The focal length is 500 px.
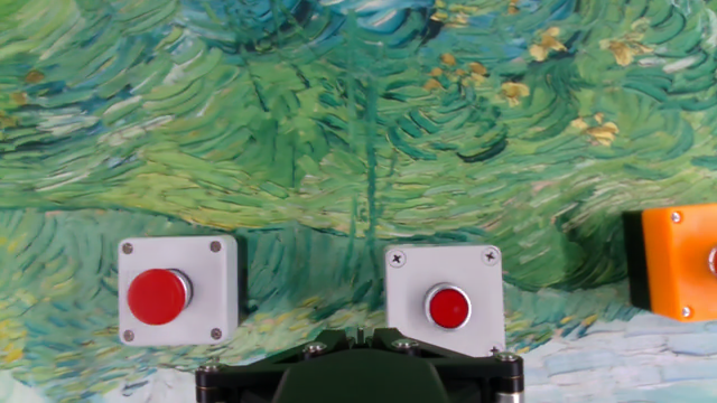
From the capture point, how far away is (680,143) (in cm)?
41.0

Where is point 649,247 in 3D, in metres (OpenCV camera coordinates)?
(0.206, 0.028, 0.365)

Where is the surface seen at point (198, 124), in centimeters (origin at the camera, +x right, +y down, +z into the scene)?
(-13.3, -6.8, 40.9)

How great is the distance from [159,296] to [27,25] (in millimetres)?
270

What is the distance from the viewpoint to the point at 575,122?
1.346 feet

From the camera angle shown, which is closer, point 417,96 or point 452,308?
point 452,308

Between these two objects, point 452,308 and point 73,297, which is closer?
point 452,308

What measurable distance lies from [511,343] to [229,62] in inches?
12.63

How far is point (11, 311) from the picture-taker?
405 millimetres

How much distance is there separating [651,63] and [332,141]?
0.875 feet

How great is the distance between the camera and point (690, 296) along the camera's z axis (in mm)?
342

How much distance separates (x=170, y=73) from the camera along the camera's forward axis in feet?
1.35

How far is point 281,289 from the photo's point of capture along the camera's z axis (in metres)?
0.41

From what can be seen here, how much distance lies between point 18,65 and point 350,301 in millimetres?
330

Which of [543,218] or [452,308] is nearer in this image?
[452,308]

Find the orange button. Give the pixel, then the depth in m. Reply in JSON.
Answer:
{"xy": [676, 263], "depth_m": 0.343}

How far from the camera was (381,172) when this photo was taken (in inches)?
16.12

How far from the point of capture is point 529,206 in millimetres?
409
